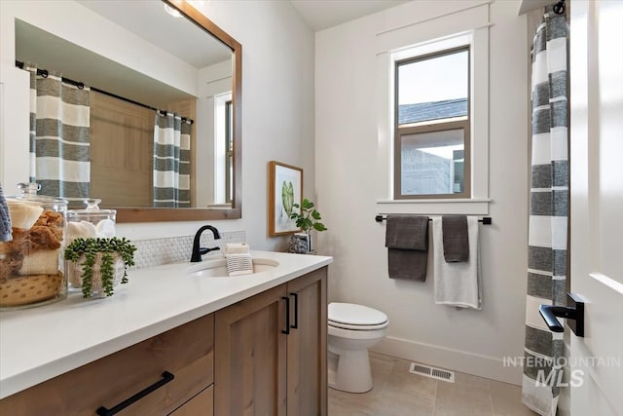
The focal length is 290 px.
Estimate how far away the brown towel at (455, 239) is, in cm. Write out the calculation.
Endpoints: (454, 215), (456, 262)
Actual size ≈ 32.3 cm
Size in the image = √((456 - 454)² + (262 - 215)²) = 47 px
Distance = focal length × actual size / size in the image = 290 × 32.3 / 47 = 199.3 cm
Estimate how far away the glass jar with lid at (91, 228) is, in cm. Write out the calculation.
Endpoints: (78, 198), (75, 291)
Actual size ≈ 26.6 cm
Size in the image = √((78 - 75)² + (291 - 198)²) = 93 px
Distance = focal length × actual size / size in the image = 290 × 26.6 / 93 = 82.9 cm
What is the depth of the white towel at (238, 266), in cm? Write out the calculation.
Endpoints: (226, 264), (253, 264)
Actual size ≈ 12.2 cm
Size in the image = 253 - 226 = 27 px
Distance = focal length × actual size / size in the image = 290 × 12.2 / 27 = 131.0 cm
